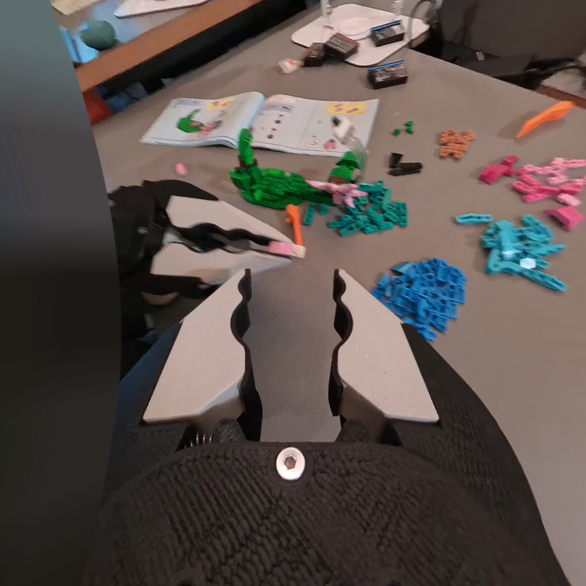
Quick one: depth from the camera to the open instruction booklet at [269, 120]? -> 390 mm
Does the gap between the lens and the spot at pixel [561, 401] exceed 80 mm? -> yes
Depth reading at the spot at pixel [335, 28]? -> 489 mm
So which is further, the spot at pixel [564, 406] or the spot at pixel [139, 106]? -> the spot at pixel [139, 106]
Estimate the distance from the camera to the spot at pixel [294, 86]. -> 437 mm
